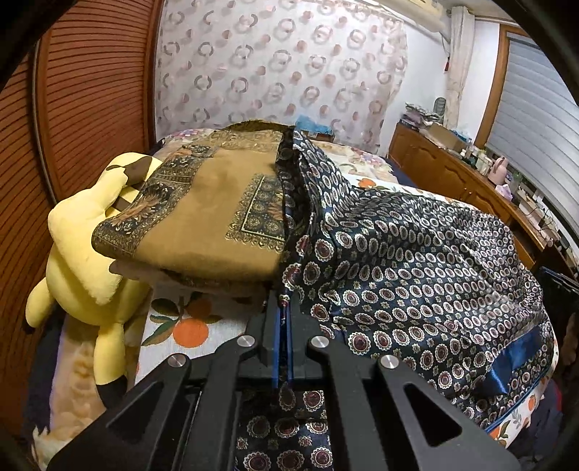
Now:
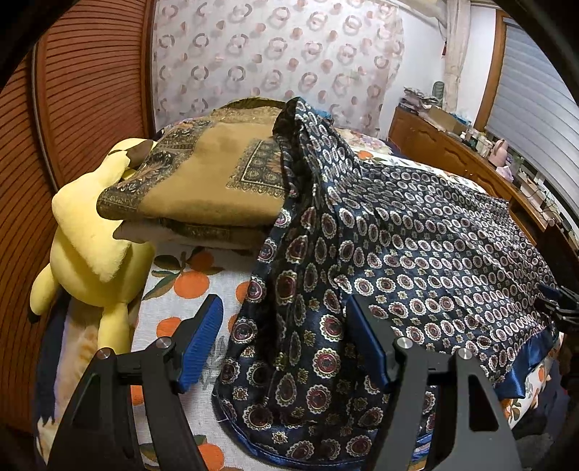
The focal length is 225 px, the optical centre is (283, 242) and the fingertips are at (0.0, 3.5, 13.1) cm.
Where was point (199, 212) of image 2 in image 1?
[196, 265]
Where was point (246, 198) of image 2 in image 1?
[246, 253]
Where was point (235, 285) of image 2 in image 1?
[234, 335]
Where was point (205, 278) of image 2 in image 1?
[204, 326]
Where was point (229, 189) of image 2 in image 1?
[228, 240]
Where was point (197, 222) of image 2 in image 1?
[194, 275]
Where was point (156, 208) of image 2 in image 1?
[152, 258]
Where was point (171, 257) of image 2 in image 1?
[169, 301]
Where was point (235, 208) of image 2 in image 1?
[233, 265]
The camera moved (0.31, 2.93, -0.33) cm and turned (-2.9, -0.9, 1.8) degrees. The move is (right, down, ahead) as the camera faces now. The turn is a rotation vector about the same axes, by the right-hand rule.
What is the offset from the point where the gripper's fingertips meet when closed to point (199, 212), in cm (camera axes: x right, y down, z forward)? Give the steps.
In image 1: (196, 265)
Lens distortion: too large to triangulate
Estimated depth ~ 14.0 cm
Right of the camera ~ -5.5 cm
Down from the camera ~ -2.0 cm
Offset = (right, down, depth) - fingertips = (-5.5, -2.0, 14.0) - (0.0, 3.5, 13.1) = (-5.5, -5.5, 0.9) cm
Is that point where the fingertips would close? no
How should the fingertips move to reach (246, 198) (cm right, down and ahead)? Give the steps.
In image 1: (246, 253)
Lens distortion: small
Without the rotation = (246, 253) rotated by (2.9, 0.9, -1.8) degrees = (250, 243)
Shift in y = 243 - 198 = 45 px
Pixels from centre = 243 - 242 = 1 px
Depth = (focal length * move down - pixels from centre * move ahead) / shift = (225 * 2.93 - 1 * (-0.33)) / 45 = (659.25 - (-0.33)) / 45 = 659.58 / 45 = 14.7 cm
Right of the camera = (x - centre x) * depth / focal length = (246 - 283) * 14.7 / 225 = -2.4 cm
Down from the camera = (y - centre y) * depth / focal length = (198 - 242) * 14.7 / 225 = -2.9 cm
Offset = (right, down, depth) - fingertips = (-2.4, -2.9, 14.7) - (0.0, 3.5, 13.1) = (-2.4, -6.4, 1.6) cm
Is that point where the fingertips would close? no
